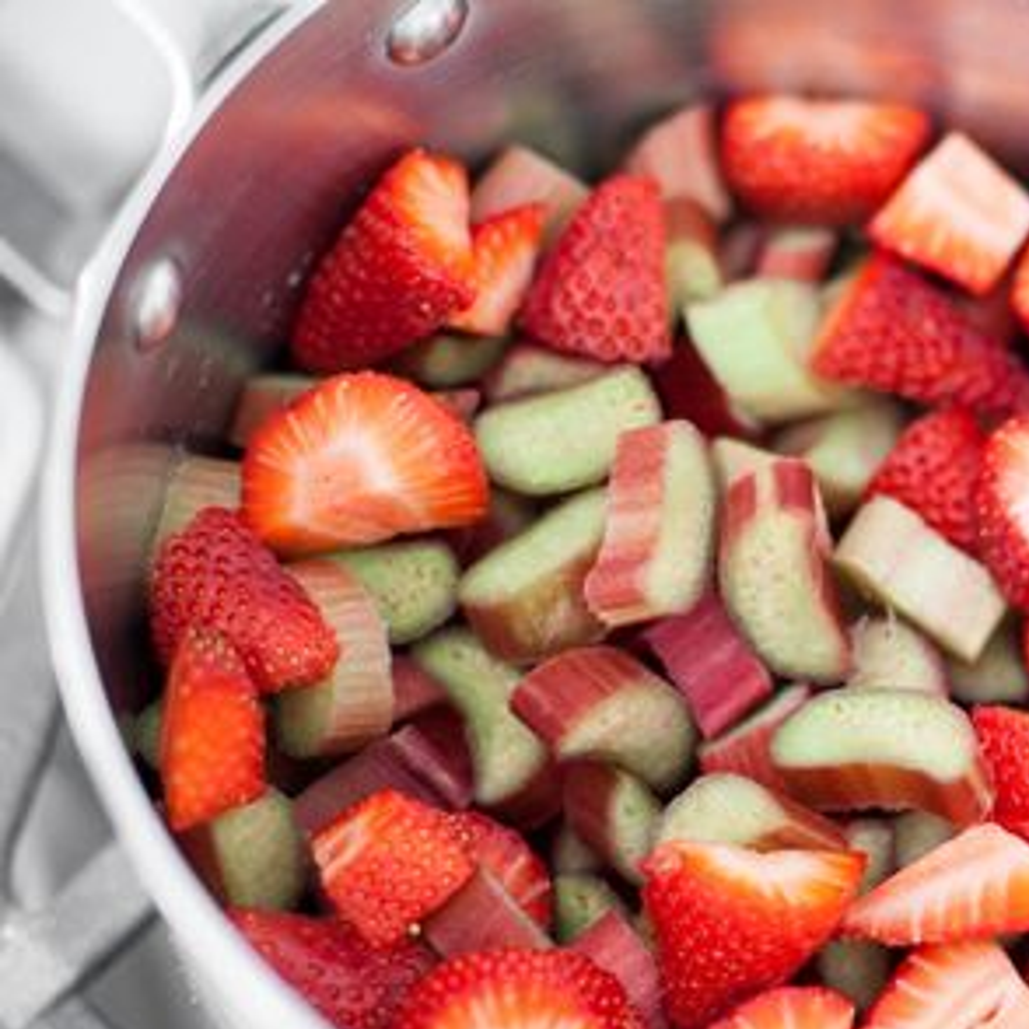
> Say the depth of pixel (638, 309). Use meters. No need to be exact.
around 0.45 meters
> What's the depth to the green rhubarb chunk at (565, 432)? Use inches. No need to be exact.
around 17 inches
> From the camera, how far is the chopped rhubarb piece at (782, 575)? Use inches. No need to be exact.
around 17 inches
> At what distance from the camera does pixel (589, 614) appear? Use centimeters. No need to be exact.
around 44 centimeters
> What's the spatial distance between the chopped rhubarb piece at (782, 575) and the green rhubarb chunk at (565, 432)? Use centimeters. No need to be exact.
around 3 centimeters
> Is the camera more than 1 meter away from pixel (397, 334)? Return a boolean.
false
